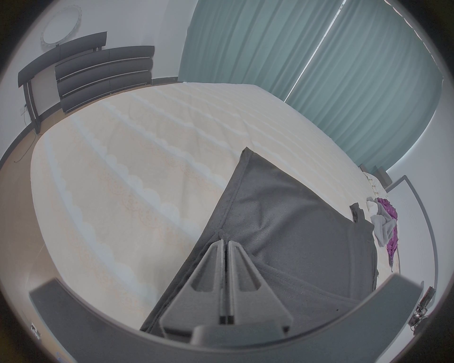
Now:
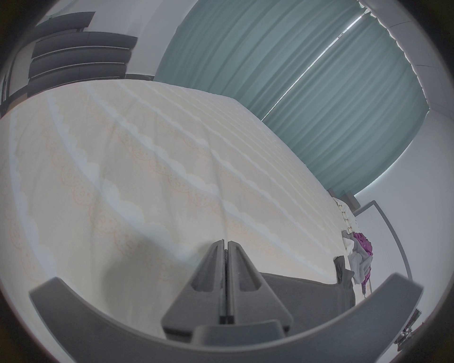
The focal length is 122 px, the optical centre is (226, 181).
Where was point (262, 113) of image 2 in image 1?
[284, 94]
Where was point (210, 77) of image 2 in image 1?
[229, 69]
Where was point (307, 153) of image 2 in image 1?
[333, 128]
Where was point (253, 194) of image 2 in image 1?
[270, 141]
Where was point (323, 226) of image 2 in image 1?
[339, 180]
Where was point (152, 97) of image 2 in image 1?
[198, 94]
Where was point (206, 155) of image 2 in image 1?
[239, 121]
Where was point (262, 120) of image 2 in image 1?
[284, 101]
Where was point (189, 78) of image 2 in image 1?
[210, 73]
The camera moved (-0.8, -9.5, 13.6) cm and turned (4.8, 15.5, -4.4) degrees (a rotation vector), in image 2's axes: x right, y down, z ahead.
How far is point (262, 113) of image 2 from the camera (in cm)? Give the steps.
Same point in image 1: (284, 94)
Lens distortion: too large to triangulate
Estimated depth: about 126.1 cm
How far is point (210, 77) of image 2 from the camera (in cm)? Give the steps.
Same point in image 1: (229, 69)
Lens distortion: too large to triangulate
Estimated depth: about 123.6 cm
